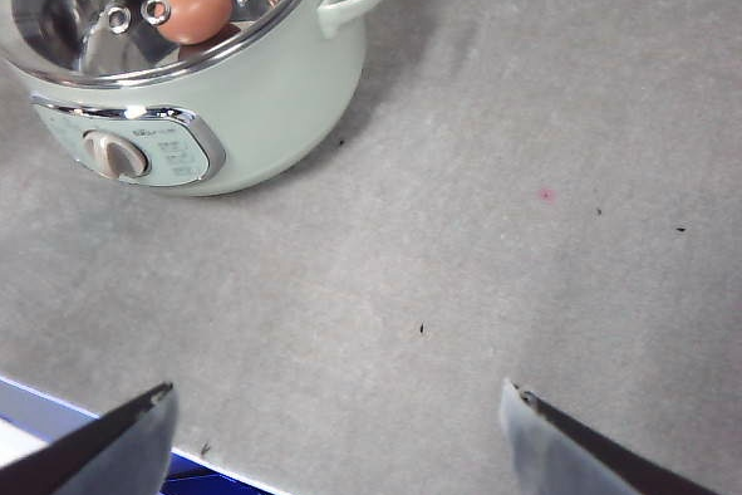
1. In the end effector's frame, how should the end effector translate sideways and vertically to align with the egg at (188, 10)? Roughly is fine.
0.11 m to the left; 0.11 m up.
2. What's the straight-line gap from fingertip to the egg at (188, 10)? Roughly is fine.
Approximately 0.34 m.
